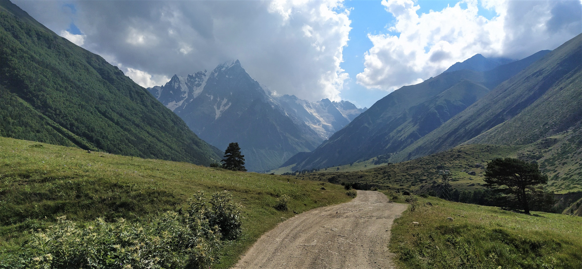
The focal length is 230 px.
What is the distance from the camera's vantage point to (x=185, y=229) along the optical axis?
13.9 metres

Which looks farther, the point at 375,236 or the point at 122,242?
the point at 375,236

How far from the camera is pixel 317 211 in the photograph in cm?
2869

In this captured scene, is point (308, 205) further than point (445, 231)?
Yes

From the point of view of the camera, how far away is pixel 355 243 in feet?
57.0

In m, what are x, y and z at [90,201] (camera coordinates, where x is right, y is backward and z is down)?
(-15.94, -17.94, 5.32)

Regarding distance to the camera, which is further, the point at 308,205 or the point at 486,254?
the point at 308,205

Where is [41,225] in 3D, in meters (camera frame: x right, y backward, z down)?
(-16.56, -14.98, 6.04)

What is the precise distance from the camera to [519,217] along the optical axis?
30.7m

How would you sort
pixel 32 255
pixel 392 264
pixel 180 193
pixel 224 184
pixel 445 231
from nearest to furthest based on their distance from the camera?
pixel 32 255, pixel 392 264, pixel 445 231, pixel 180 193, pixel 224 184

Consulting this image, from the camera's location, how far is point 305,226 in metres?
21.5

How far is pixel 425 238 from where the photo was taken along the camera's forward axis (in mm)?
17266

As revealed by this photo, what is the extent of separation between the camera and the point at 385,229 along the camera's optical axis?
20672mm

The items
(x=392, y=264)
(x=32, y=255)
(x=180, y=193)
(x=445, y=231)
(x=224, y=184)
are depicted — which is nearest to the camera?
(x=32, y=255)

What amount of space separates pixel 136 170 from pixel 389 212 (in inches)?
1303

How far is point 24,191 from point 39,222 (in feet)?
13.9

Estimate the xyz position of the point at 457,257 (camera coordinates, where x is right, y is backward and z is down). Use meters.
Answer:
(10.37, -14.05, 7.65)

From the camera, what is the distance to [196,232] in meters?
14.3

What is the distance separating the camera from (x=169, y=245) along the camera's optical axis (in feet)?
42.3

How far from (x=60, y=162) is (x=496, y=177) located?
256ft

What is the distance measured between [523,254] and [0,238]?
1255 inches

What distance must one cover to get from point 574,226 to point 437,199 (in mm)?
33630

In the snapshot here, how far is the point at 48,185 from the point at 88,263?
1464 cm
